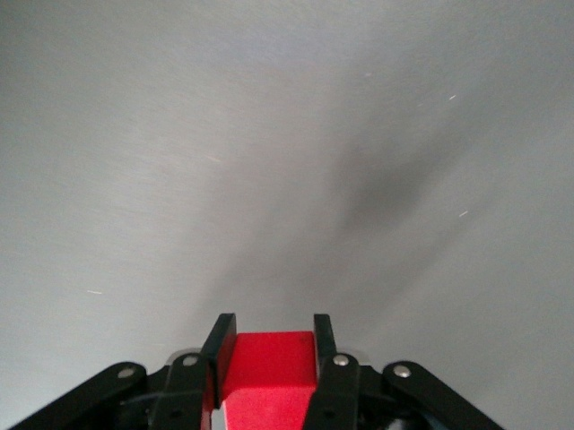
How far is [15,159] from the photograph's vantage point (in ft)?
0.764

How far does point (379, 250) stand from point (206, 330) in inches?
6.20

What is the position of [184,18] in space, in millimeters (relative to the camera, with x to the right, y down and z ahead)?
(-59, -112, 194)

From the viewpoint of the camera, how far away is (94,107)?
0.710 feet

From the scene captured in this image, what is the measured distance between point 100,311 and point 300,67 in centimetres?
24.8

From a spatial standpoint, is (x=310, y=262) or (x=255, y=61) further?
(x=310, y=262)

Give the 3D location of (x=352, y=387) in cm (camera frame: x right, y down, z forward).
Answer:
(1.8, 4.9, 9.9)

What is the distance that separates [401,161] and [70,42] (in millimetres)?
213

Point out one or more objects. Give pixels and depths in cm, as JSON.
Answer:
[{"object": "red cube", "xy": [267, 364], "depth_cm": 13.2}]

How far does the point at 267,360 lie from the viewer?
13.4 cm

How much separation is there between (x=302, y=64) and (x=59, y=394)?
0.373 meters

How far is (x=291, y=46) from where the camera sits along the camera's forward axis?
19.9 centimetres

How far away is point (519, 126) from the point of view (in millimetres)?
214

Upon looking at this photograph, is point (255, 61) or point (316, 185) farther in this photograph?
point (316, 185)

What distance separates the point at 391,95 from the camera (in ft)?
0.685

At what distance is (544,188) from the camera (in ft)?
0.757

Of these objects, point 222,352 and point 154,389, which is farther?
point 222,352

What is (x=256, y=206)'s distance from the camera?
242mm
